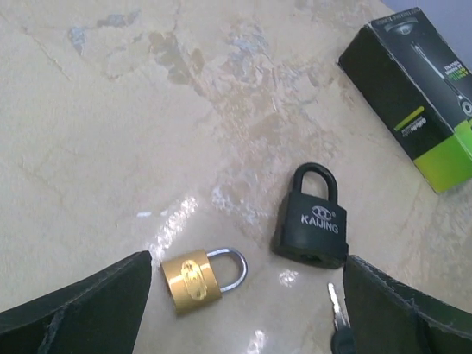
In real life, the one that is shorter in length out of the black padlock at (311, 226) and the green box at (430, 101) is the black padlock.
Horizontal move in the image needed to bring the black padlock at (311, 226) to the brass padlock at (194, 288): left.
direction to move the key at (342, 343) to reach the brass padlock at (194, 288), left or right: left
The green box at (430, 101) is placed, relative to the black padlock at (311, 226), to the right in this shot.
Considering only the image's vertical axis, the way the green box at (430, 101) lies from the black padlock at (311, 226) is up.
Toward the key, the black padlock at (311, 226) must move in the image in this vertical direction: down.
